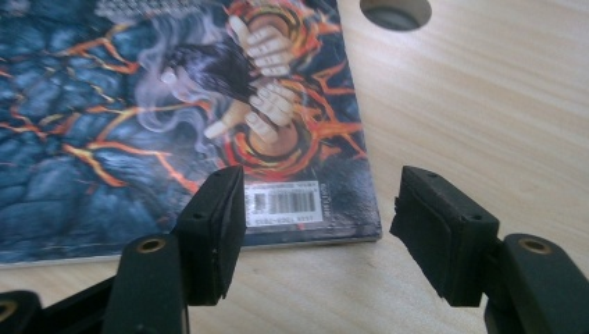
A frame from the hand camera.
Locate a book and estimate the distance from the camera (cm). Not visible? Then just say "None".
(172,105), 16.6 cm
